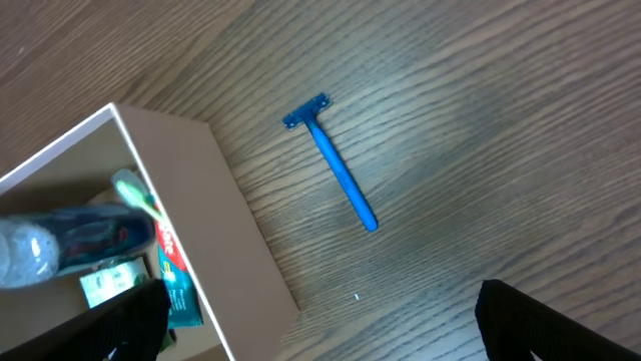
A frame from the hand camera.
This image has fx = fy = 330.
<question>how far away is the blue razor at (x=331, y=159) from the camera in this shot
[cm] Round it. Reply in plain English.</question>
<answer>Around 25 centimetres.</answer>
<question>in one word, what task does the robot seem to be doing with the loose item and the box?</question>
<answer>packing</answer>
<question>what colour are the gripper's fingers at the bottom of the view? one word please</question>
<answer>black</answer>
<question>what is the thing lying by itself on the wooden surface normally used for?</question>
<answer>it's used for shaving hair.</answer>
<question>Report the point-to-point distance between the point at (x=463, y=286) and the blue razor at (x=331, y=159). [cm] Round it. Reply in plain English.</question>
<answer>The distance is about 14 centimetres.</answer>
